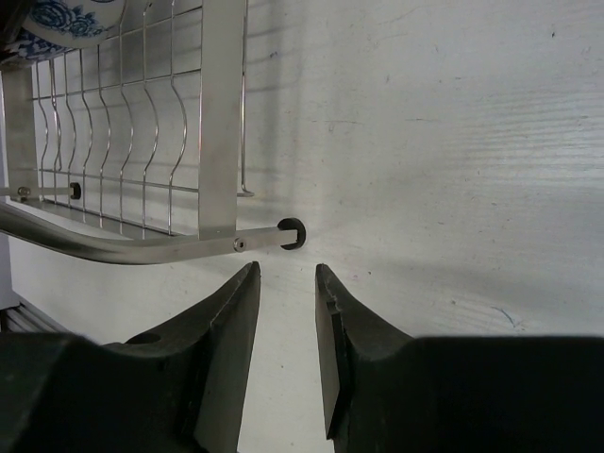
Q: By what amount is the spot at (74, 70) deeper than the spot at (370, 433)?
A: 41.8 cm.
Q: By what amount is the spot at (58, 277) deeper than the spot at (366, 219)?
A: 34.2 cm.
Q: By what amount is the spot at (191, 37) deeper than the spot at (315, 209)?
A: 6.7 cm.
